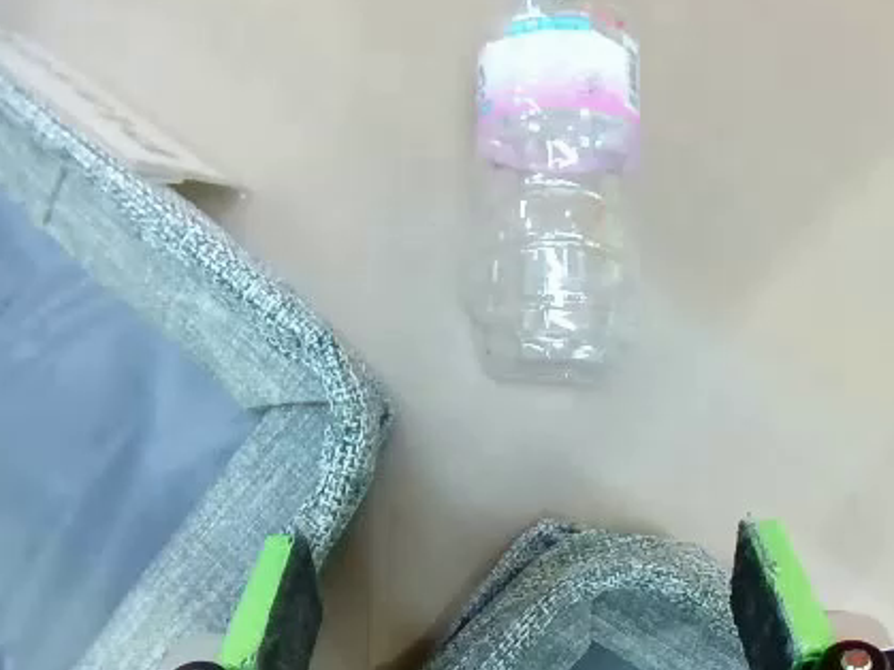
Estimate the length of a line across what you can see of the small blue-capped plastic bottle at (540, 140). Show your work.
Physical size ≈ 5.0 cm
Edges: (476, 137), (636, 145)
Size in pixels = sqrt((636 - 476)^2 + (145 - 137)^2) = 160 px
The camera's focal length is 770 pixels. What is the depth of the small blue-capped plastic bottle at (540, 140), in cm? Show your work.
Depth = focal length * physical size / size in pixels = 770 * 5.0 / 160 = 24.1 cm
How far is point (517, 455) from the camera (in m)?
0.261
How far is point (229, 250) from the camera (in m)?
0.162
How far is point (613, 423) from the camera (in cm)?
26.8
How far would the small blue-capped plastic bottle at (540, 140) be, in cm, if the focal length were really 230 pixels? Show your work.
Depth = focal length * physical size / size in pixels = 230 * 5.0 / 160 = 7.2 cm
